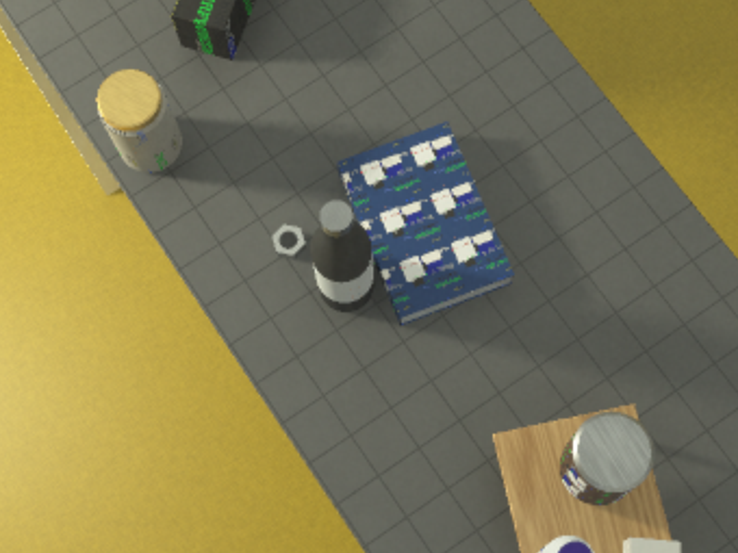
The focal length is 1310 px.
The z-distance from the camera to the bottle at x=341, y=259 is 1.25 m.
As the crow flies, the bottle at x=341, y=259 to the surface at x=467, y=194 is 0.22 m.
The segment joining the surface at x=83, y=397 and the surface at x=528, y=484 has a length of 1.21 m.
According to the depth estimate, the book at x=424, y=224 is 1.40 m from the camera.
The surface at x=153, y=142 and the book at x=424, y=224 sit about 0.30 m from each other.
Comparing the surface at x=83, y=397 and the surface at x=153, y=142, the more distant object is the surface at x=83, y=397.
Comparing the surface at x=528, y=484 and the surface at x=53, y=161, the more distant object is the surface at x=53, y=161.
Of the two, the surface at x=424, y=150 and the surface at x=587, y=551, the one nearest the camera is the surface at x=587, y=551.
